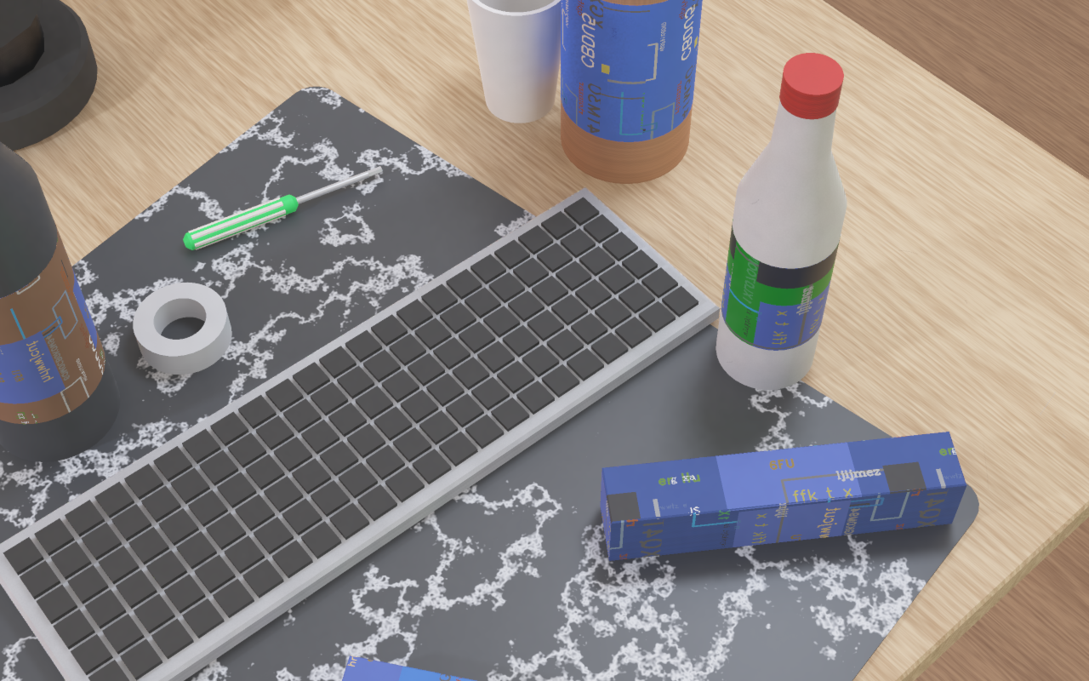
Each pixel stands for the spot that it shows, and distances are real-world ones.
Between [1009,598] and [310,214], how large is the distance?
1103mm

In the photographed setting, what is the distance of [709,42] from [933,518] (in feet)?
1.359

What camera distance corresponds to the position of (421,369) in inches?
37.28

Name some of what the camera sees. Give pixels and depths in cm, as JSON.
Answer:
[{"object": "box", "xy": [780, 495], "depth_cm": 86.3}]

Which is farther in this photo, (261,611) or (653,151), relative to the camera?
(653,151)

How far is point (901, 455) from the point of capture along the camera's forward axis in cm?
87.8

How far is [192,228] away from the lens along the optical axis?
3.402 feet

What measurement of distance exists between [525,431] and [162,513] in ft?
0.689

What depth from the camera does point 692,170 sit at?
3.503ft

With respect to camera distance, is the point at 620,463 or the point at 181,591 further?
the point at 620,463

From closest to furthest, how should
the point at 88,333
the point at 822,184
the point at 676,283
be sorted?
the point at 822,184 → the point at 88,333 → the point at 676,283

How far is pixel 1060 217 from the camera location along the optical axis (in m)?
1.041

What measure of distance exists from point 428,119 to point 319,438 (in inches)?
11.06

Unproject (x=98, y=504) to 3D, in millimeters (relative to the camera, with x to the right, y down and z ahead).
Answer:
(-252, 92, 896)

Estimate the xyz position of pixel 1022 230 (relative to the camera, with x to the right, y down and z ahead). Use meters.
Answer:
(0.311, -0.072, 1.034)

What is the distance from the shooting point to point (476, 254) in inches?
39.53

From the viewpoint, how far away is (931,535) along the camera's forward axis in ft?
2.941

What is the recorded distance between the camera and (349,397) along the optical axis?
0.939 m
